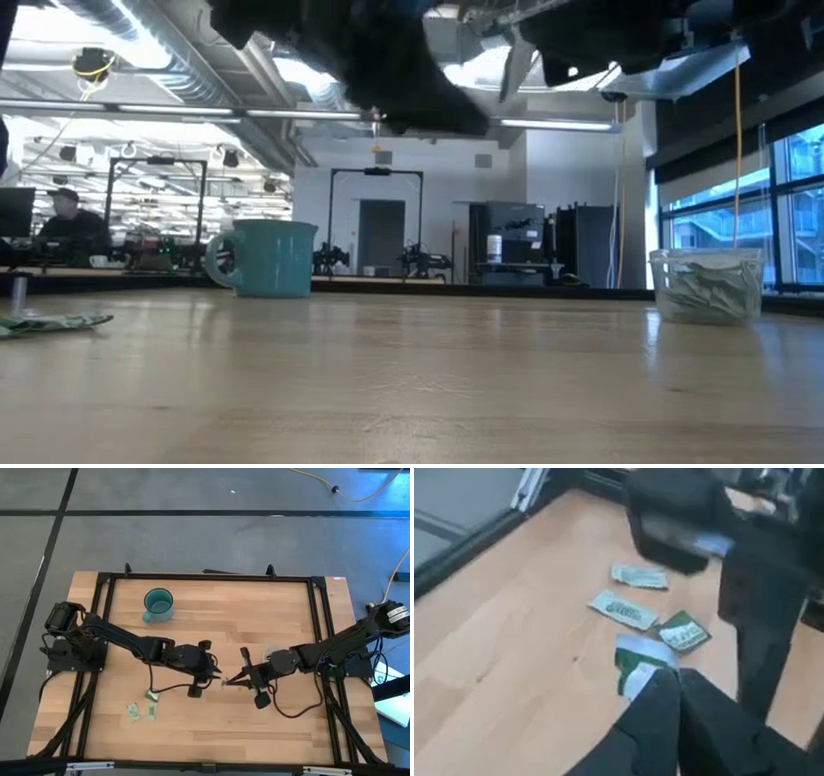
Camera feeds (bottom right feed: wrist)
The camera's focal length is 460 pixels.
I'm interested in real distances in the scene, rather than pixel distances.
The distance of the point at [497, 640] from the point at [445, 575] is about 9.9 centimetres.
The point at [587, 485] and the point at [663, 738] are 56.6 centimetres apart.
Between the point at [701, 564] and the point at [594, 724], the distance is 15.4 centimetres.
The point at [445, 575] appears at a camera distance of 41.4 centimetres.
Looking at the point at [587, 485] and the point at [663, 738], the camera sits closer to the point at [663, 738].
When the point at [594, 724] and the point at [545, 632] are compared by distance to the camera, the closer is the point at [594, 724].
